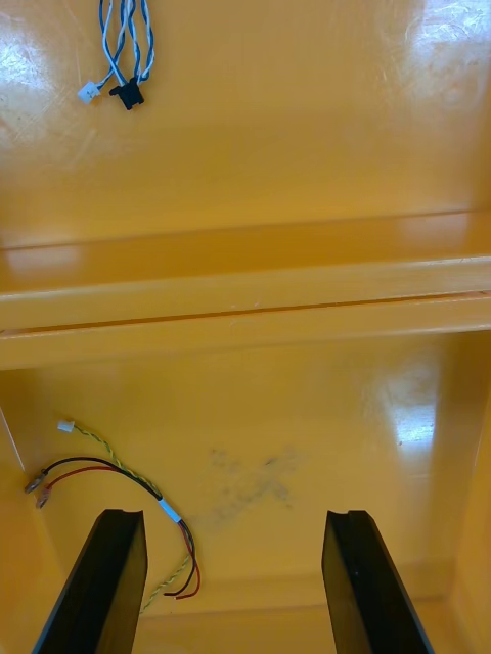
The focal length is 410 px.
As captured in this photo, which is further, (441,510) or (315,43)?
(441,510)

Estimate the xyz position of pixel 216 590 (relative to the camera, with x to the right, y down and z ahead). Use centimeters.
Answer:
(-1.6, 20.6, 31.3)

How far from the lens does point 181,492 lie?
271 mm

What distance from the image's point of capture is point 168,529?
28.5 cm

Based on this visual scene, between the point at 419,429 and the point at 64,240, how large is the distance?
23.7 centimetres

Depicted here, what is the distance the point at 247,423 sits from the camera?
0.250 metres

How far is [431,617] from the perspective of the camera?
31.8cm

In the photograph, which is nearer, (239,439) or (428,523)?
(239,439)

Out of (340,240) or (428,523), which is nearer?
(340,240)

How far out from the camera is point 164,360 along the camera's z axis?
231 mm

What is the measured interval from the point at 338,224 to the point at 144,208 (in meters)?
0.095

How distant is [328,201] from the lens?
0.198 meters

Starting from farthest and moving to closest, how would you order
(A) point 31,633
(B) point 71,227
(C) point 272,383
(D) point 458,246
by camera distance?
(A) point 31,633 → (C) point 272,383 → (B) point 71,227 → (D) point 458,246

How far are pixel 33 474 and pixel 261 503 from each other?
15.3 cm

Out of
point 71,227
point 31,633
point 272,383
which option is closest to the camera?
point 71,227

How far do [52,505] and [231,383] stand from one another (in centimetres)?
15.6

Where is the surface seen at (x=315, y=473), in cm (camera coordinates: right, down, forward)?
(5.2, 9.8, 26.8)

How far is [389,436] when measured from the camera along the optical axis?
25.8 cm

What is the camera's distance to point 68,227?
19.9 centimetres

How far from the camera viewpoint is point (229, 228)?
0.201 meters

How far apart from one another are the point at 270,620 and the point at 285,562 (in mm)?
61

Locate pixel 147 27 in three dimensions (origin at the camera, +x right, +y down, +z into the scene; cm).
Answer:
(-3.7, -12.5, 16.6)
